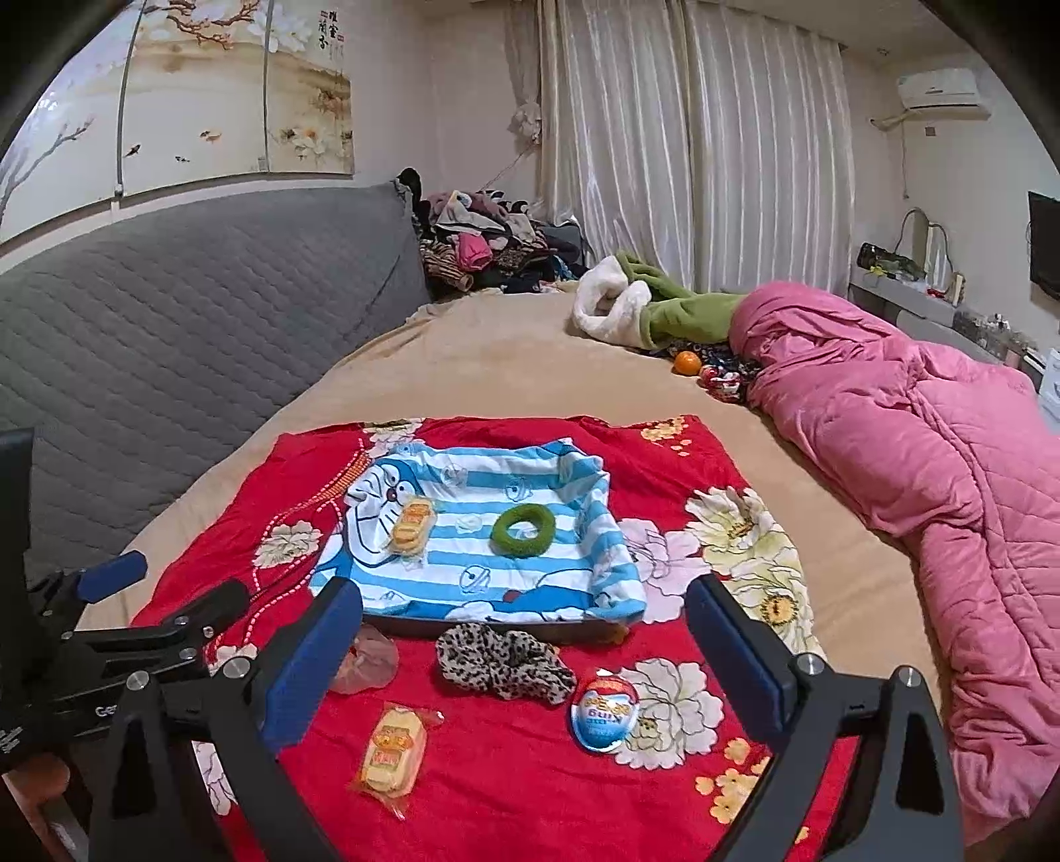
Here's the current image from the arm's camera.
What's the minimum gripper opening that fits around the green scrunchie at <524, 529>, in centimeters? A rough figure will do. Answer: 7 cm.
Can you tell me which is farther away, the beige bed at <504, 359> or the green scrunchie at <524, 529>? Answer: The beige bed.
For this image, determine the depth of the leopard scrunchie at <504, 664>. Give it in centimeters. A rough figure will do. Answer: 33 cm.
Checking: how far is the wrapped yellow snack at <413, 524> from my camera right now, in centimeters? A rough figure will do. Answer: 47 cm.
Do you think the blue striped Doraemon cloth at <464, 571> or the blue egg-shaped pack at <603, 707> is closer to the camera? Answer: The blue egg-shaped pack.
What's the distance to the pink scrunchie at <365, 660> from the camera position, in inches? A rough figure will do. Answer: 13 in.
